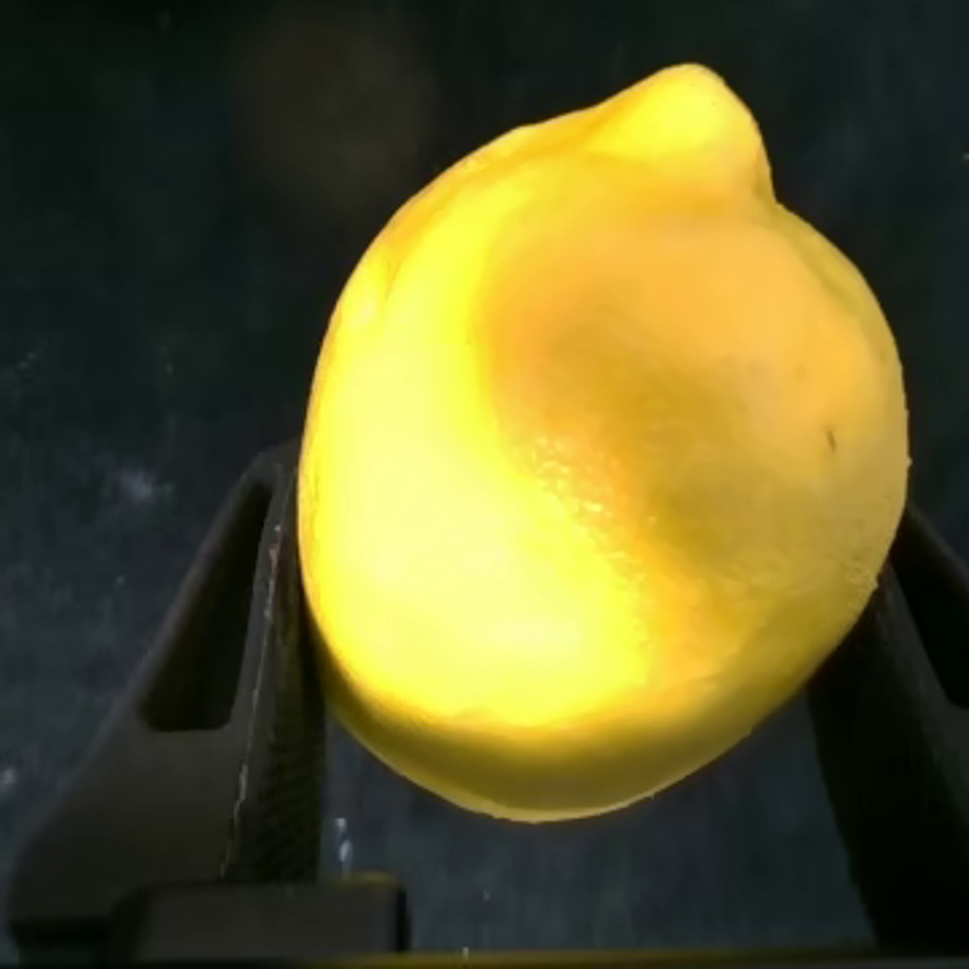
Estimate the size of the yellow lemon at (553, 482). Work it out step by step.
Physical span ~ 6.5 cm
Edges: (321, 643), (857, 274)
Span in pixels = sqrt((857 - 321)**2 + (643 - 274)**2) = 651 px
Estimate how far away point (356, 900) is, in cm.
6.9
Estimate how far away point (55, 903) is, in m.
0.067
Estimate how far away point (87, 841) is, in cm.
7.1
